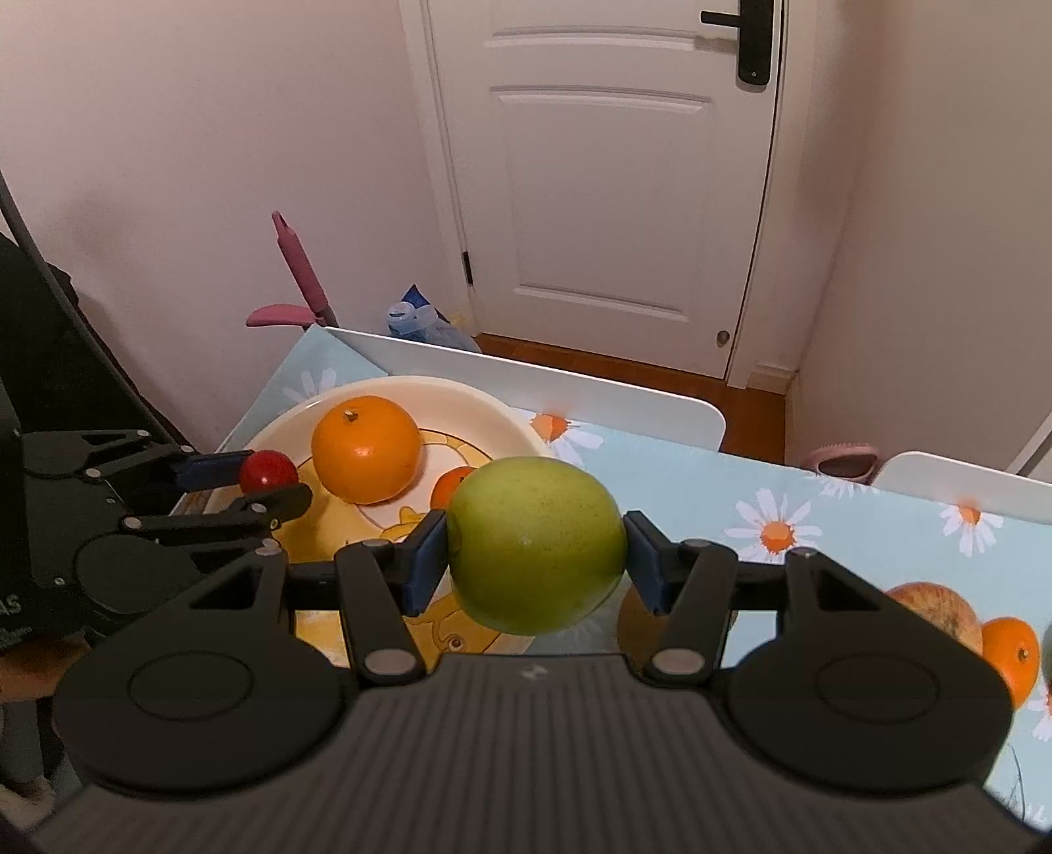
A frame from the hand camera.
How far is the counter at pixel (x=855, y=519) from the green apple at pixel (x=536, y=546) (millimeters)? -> Around 219 millimeters.
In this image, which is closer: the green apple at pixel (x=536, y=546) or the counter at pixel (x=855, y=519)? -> That's the green apple.
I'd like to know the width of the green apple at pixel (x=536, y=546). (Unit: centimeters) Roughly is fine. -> I'd say 5 centimeters.
